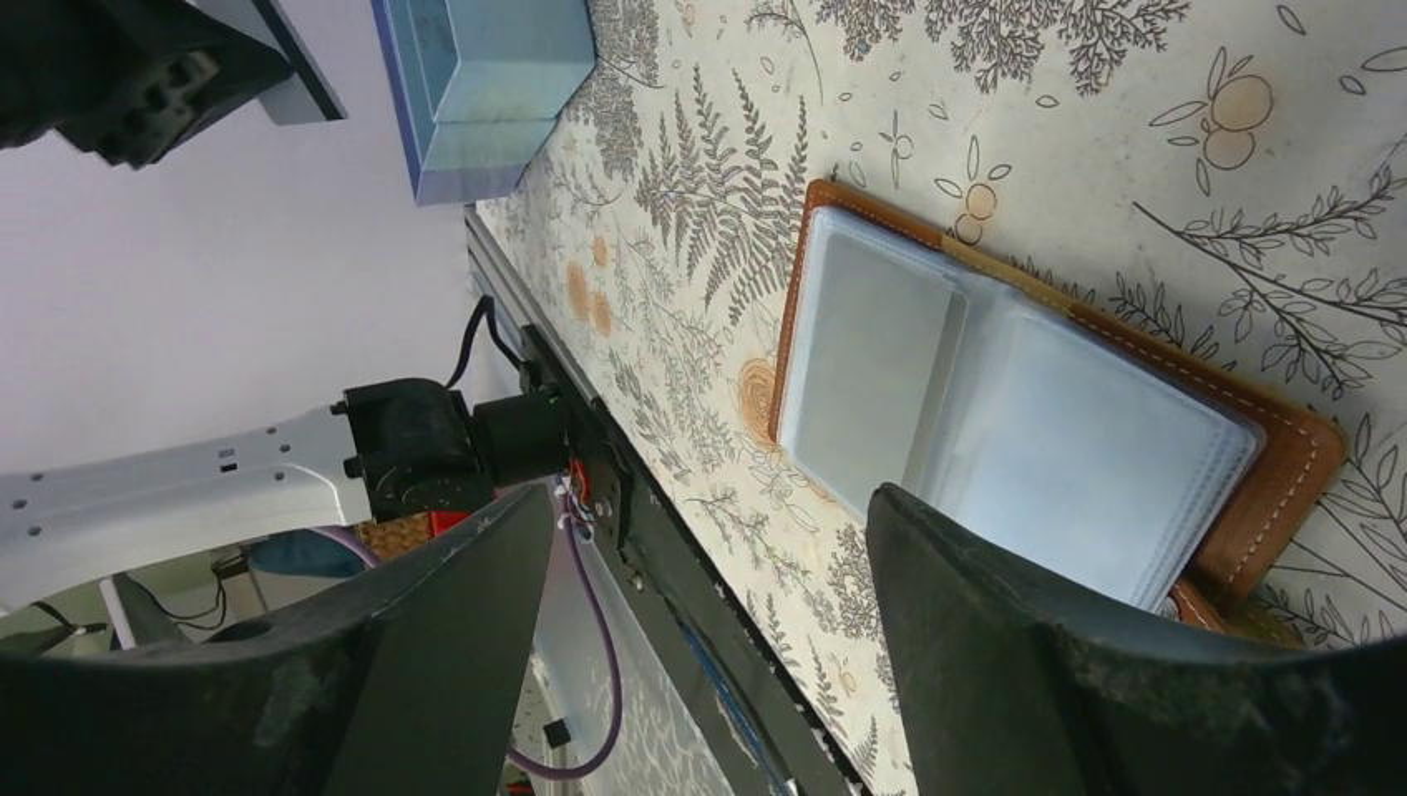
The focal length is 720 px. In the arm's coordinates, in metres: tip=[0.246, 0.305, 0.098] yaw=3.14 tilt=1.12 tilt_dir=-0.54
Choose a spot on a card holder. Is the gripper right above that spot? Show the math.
Card holder: at (1268, 504)
Spot straight below the gripper: (983, 414)
Gap right in the image: about 0.064 m
Gap up in the image: about 0.003 m
Image right, in the arm's axes = (cos(yaw), sin(yaw)) = (cos(3.14), sin(3.14)) = (-1.000, 0.002)
Image up, in the arm's axes = (-sin(yaw), cos(yaw)) = (-0.002, -1.000)
Move = gap right * image right + gap up * image up = 0.064 * (-1.000, 0.002) + 0.003 * (-0.002, -1.000) = (-0.064, -0.003) m
Goal = tip + move = (0.246, 0.305) + (-0.064, -0.003) = (0.182, 0.302) m
Distance to move = sqrt((-0.064)^2 + (-0.003)^2) = 0.064 m
Lined up (within 0.02 m)? 0.064 >= 0.02, so no
